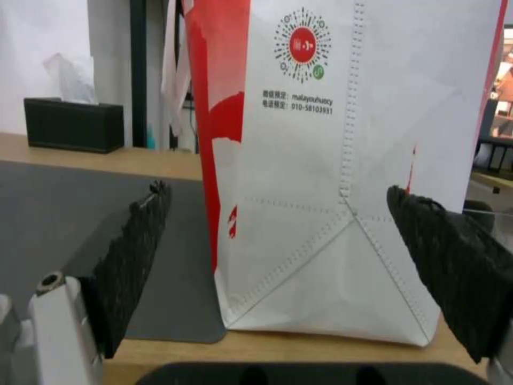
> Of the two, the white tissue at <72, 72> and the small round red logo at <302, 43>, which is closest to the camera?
small round red logo
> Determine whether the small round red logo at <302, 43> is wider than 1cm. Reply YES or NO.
YES
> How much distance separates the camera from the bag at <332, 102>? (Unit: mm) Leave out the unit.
207
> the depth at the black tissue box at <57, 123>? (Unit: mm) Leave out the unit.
701
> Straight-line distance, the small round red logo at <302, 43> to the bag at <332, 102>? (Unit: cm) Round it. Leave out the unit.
4
